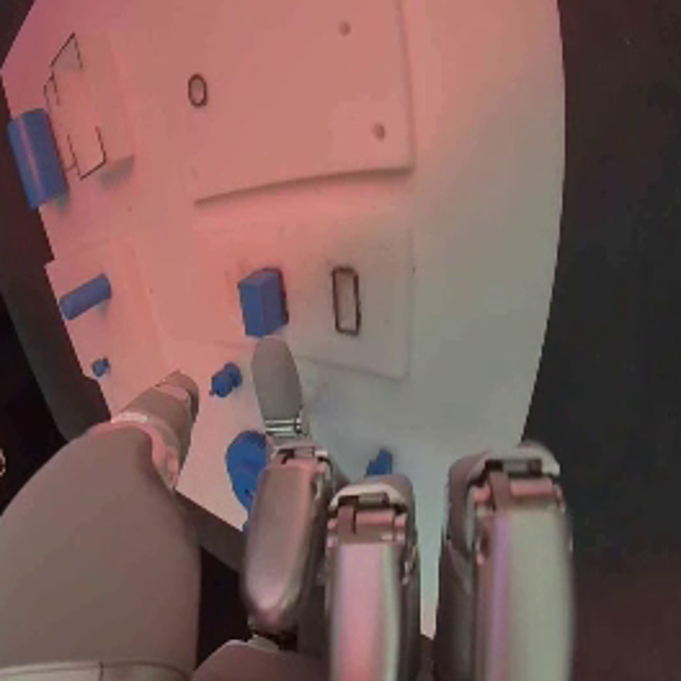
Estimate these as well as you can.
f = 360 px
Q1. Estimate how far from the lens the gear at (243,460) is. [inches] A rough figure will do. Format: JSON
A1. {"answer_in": 9}

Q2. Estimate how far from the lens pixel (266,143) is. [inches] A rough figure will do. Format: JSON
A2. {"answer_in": 5}

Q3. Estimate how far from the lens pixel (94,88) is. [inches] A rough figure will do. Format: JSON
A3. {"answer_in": 6}

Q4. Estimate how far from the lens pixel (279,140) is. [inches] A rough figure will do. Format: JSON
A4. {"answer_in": 5}

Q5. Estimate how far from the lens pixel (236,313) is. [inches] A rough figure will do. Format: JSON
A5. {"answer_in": 7}

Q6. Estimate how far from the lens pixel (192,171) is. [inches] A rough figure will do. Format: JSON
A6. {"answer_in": 6}

